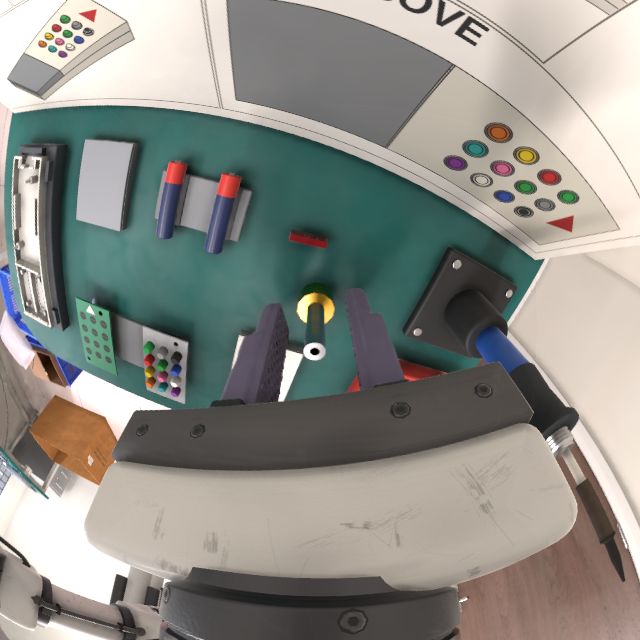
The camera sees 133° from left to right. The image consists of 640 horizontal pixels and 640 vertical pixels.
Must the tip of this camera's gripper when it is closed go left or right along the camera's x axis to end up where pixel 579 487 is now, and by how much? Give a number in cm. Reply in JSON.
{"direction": "right", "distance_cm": 9.4}

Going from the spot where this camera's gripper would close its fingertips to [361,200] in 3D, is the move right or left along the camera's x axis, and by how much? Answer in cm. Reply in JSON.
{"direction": "right", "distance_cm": 2.5}

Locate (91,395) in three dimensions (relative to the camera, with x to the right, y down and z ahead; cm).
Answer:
(-160.6, 53.1, 142.1)

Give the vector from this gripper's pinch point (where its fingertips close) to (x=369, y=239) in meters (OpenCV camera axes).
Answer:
(0.030, -0.041, -0.003)

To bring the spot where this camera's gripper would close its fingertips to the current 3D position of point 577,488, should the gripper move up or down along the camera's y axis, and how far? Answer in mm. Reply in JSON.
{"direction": "down", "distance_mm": 65}

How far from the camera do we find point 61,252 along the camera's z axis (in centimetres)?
14.3

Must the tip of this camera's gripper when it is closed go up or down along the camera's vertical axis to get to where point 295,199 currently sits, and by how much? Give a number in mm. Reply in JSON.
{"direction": "up", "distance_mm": 60}

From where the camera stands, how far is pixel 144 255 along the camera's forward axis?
0.151m

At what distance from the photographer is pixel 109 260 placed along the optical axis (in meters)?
0.151

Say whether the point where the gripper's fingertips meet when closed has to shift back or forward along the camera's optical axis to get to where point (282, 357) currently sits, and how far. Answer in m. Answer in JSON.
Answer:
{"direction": "back", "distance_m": 0.023}

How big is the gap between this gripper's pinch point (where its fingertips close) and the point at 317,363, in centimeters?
5.5

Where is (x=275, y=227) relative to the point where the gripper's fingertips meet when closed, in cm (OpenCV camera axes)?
(-2.2, -4.7, -0.7)

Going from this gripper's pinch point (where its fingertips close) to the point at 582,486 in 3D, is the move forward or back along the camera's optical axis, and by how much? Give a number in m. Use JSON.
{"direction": "back", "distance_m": 0.101}

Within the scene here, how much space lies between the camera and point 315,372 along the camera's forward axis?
0.199 m

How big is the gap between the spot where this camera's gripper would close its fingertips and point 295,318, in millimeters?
27

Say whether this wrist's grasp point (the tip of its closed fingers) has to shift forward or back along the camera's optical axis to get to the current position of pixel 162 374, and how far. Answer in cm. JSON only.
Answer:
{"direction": "forward", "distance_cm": 2.5}

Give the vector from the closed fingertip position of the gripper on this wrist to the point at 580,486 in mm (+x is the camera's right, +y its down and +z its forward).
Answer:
(94, 64, -100)
